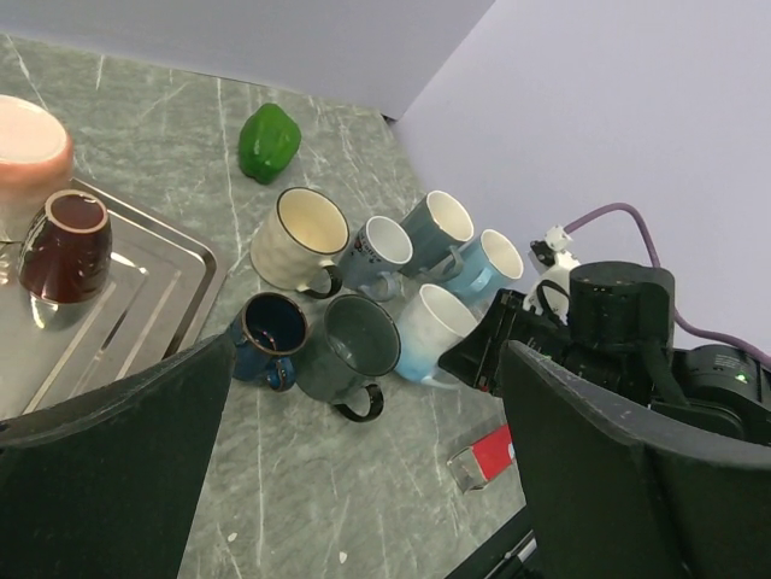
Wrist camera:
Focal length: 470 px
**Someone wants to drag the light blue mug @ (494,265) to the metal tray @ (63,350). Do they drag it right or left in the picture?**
left

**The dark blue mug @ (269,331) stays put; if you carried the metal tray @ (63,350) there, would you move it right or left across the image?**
right

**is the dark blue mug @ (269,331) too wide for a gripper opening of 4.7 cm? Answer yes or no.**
Yes

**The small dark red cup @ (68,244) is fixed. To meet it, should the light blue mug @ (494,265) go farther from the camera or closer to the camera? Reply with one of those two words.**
closer

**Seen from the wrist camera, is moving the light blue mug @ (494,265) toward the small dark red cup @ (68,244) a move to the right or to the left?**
left

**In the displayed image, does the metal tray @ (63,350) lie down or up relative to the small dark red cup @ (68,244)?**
down

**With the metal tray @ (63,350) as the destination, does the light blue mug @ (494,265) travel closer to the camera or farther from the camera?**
closer

